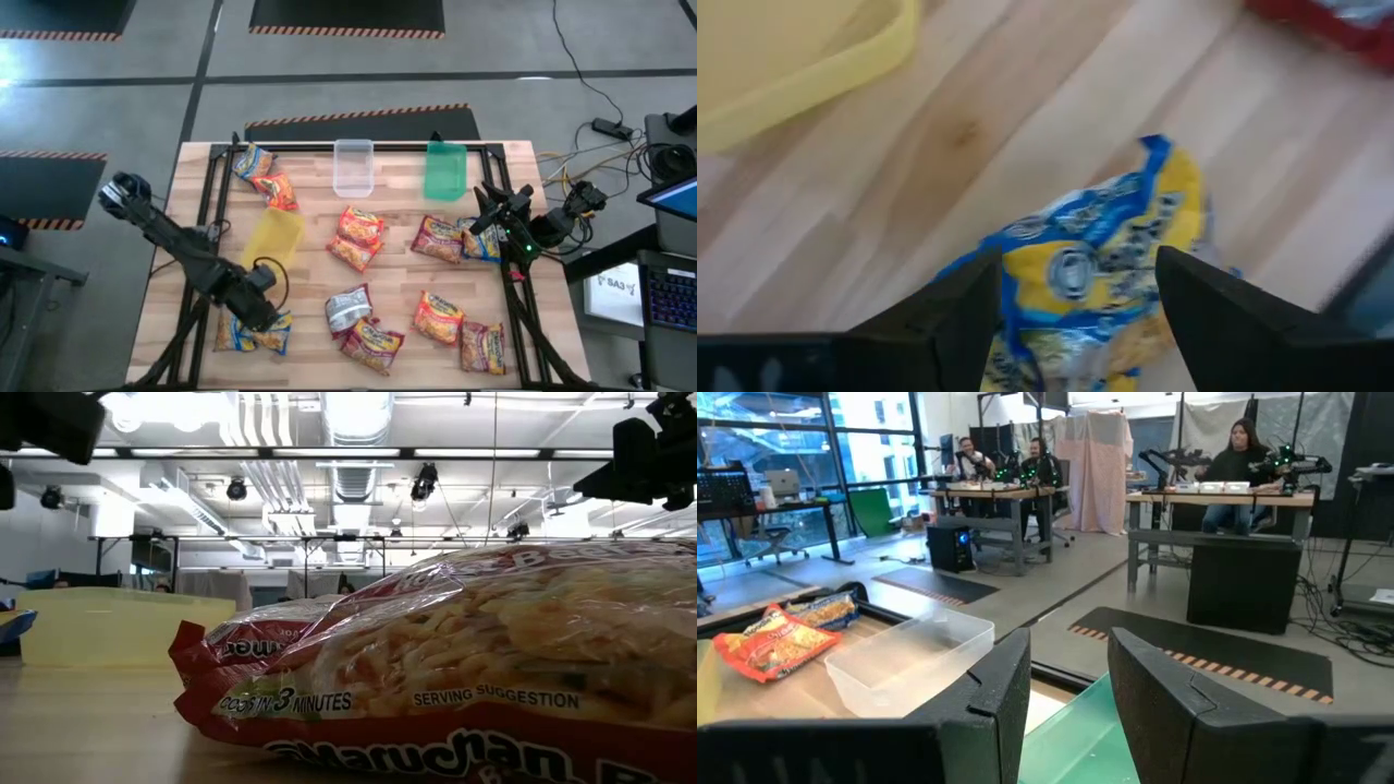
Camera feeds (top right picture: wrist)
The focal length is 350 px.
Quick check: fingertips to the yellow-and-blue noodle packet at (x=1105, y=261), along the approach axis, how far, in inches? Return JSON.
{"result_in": 0.8}
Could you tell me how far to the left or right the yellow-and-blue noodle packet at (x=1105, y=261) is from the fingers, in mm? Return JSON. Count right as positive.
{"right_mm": 11}
